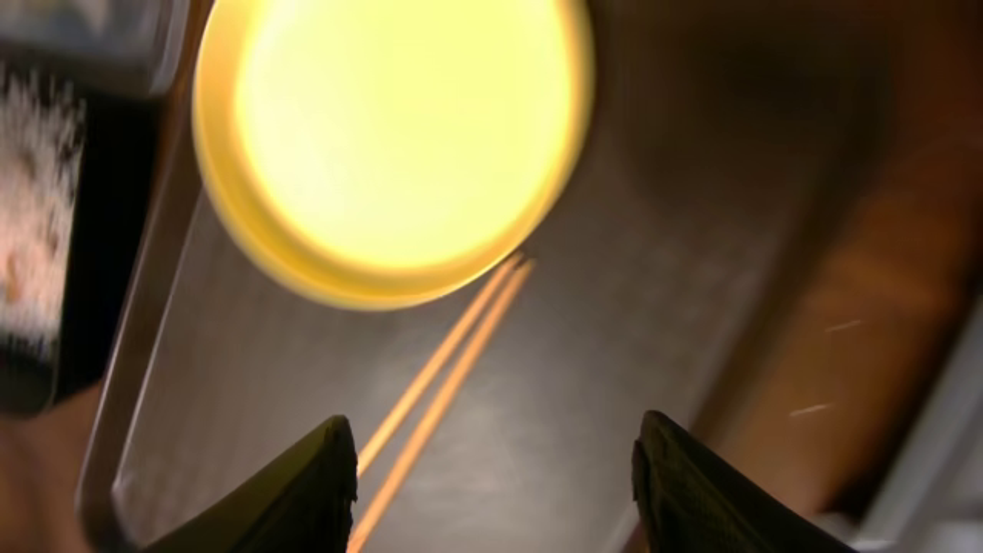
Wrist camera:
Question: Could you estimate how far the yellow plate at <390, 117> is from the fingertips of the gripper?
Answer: 18.8 cm

